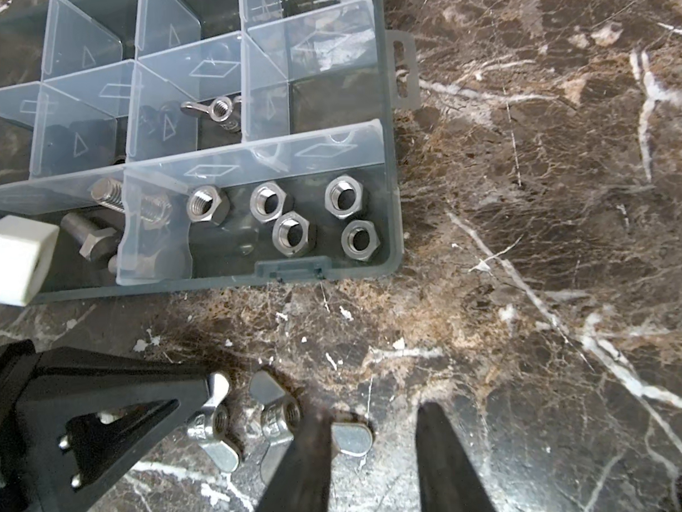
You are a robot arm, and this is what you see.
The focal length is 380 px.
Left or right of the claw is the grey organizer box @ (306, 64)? Left.
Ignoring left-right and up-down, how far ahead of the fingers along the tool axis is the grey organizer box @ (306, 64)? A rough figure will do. 8 in.
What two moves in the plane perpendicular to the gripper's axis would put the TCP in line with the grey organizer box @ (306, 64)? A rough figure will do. 2 in to the left / 2 in up.
